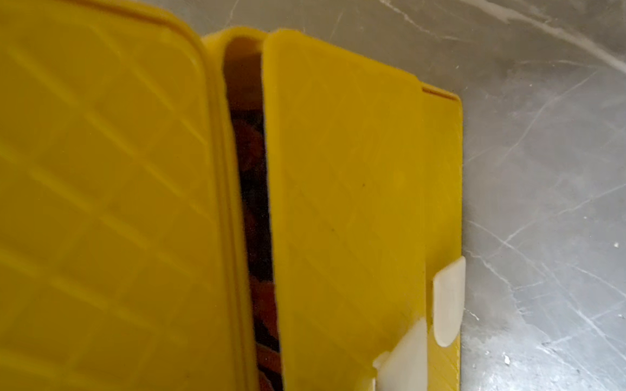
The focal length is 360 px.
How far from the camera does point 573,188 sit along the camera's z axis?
15.9 centimetres

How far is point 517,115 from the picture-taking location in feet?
0.56

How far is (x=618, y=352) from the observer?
0.503 ft

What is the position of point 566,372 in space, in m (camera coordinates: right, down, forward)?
(0.133, 0.087, 0.169)

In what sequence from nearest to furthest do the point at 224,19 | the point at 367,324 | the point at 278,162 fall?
the point at 278,162
the point at 367,324
the point at 224,19

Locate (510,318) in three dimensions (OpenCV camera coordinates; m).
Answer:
(0.110, 0.063, 0.185)

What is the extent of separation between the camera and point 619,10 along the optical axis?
14.1 centimetres

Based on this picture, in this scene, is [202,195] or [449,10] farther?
[449,10]

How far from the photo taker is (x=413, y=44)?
0.20 m

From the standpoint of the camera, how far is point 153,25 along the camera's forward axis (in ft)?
0.23

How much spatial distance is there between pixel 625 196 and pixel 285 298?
0.16 metres

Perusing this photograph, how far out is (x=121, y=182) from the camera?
66 mm

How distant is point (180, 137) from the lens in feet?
0.24

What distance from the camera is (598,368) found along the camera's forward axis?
15.9 centimetres

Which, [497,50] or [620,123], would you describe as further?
[497,50]

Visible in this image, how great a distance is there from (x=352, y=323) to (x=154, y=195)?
0.198ft

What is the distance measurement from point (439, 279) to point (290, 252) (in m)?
0.10

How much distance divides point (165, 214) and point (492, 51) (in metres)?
0.17

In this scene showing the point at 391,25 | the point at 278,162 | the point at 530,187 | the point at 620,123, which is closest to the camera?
the point at 278,162

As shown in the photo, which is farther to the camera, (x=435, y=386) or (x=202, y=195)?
(x=435, y=386)

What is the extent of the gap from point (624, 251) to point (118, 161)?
19.6cm

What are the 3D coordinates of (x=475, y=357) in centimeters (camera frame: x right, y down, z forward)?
(9.7, 9.0, 20.0)
